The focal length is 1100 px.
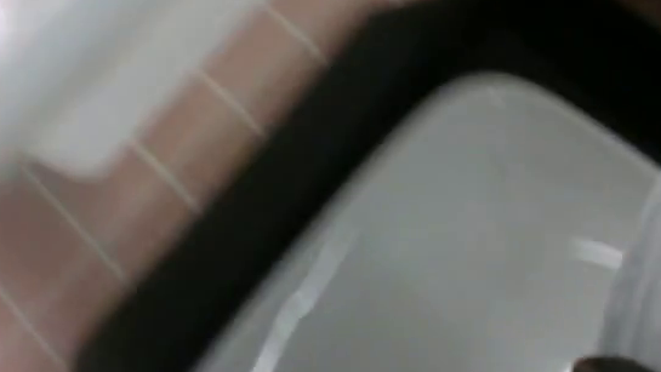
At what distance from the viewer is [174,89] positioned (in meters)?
0.442

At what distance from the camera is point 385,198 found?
0.419 m

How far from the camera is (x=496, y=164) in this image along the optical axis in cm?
41.6

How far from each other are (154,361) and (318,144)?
0.104 meters

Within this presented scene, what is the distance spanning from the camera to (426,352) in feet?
1.333

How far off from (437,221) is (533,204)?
3.6 centimetres

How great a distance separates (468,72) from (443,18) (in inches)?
1.02

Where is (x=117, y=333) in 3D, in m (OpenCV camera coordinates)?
(-0.082, 0.057, 0.418)

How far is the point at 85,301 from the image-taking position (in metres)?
0.427

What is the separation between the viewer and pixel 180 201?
433mm

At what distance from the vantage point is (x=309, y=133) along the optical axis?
1.417 ft

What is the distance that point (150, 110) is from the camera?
0.440m

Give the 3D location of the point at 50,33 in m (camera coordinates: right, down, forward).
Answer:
(-0.078, -0.043, 0.302)

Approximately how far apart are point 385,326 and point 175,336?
7.9 centimetres

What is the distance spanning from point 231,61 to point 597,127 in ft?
0.477

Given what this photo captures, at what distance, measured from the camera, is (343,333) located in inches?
16.09

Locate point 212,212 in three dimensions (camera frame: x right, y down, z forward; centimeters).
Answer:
(-4.6, 1.0, 42.7)

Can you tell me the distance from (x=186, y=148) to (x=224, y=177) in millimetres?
20
